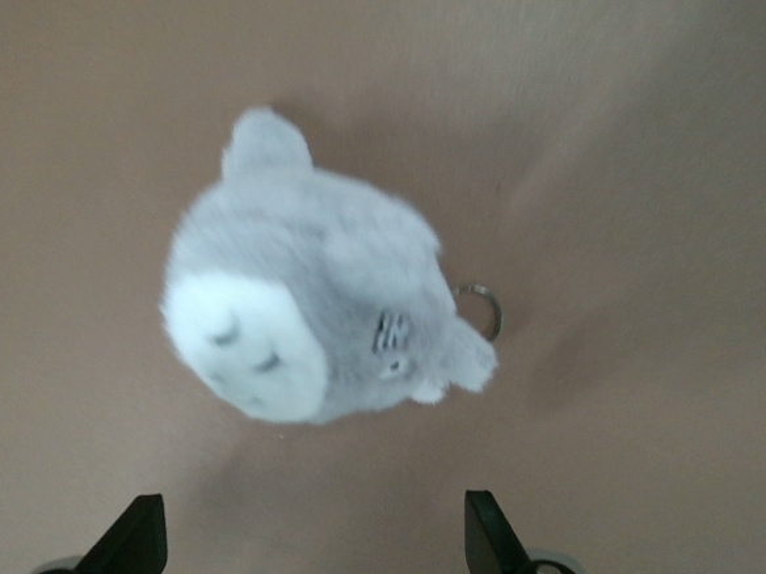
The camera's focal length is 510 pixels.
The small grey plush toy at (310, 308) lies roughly 69 mm from the fingertips.
